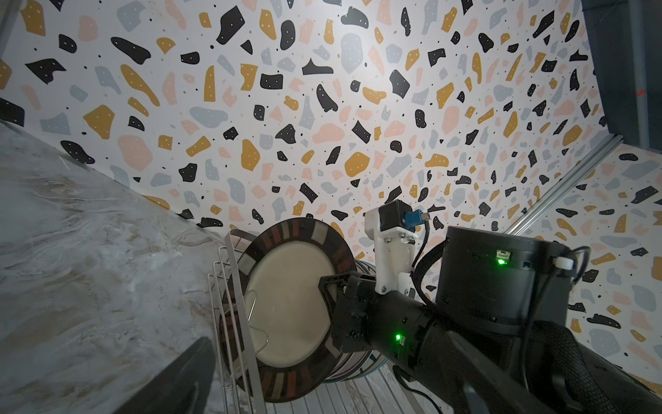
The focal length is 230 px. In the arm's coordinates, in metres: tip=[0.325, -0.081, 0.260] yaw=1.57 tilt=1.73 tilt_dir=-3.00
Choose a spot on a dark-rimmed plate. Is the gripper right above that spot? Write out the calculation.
Dark-rimmed plate: pixel (283, 297)
Where the gripper would land: below the image
Gap right in the image ≈ 0.030 m
Gap up in the image ≈ 0.223 m
Image right, in the arm's axes = (cos(yaw), sin(yaw)) = (cos(1.57), sin(1.57)) = (0.001, 1.000)
Image up, in the arm's axes = (-sin(yaw), cos(yaw)) = (-1.000, 0.001)
Move = gap right * image right + gap up * image up = 0.030 * (0.001, 1.000) + 0.223 * (-1.000, 0.001) = (-0.223, 0.030) m
Target = tip + move = (0.325, -0.081) + (-0.223, 0.030) = (0.102, -0.051) m
Length of the move = sqrt((-0.223)^2 + 0.030^2) = 0.225 m
Lined up (within 0.02 m)? 0.225 >= 0.02, so no
